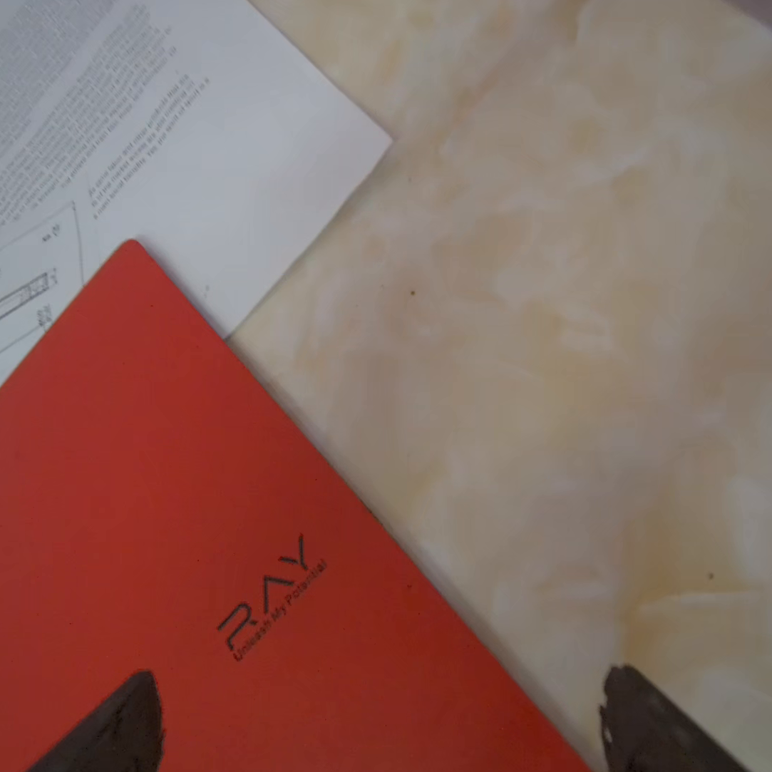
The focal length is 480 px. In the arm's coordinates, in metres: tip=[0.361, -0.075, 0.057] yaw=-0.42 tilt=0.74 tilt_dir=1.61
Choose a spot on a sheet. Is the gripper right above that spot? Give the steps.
Sheet: pixel (149, 108)
Going straight down, the gripper lands at: (439, 639)
Error right in the picture ≈ -0.136 m
Error up in the picture ≈ 0.211 m
Picture right, in the arm's axes = (cos(yaw), sin(yaw)) = (cos(-0.42), sin(-0.42)) = (0.913, -0.408)
Picture up, in the arm's axes = (-sin(yaw), cos(yaw)) = (0.408, 0.913)
Move = error right × picture right + error up × picture up = -0.136 × (0.913, -0.408) + 0.211 × (0.408, 0.913) = (-0.038, 0.248) m
Target = tip + move = (0.361, -0.075) + (-0.038, 0.248) = (0.323, 0.173) m
Distance to move = √((-0.038)² + 0.248²) = 0.251 m
Lined up (within 0.02 m)? 0.251 ≥ 0.02, so no
